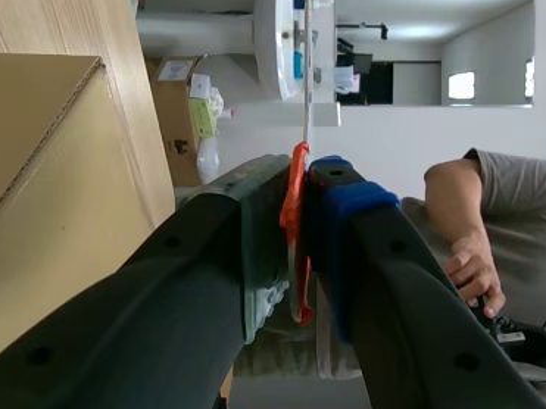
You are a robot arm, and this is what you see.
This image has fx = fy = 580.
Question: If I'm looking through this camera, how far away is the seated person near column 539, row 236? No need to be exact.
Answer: 99 centimeters

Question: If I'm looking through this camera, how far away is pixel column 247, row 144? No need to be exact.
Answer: 240 centimeters

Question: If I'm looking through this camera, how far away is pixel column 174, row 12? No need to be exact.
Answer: 228 centimeters

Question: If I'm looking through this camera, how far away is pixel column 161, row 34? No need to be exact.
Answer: 224 centimeters

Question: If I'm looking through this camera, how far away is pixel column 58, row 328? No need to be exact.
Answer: 7 centimeters

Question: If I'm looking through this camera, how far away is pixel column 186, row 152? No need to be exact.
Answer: 223 centimeters

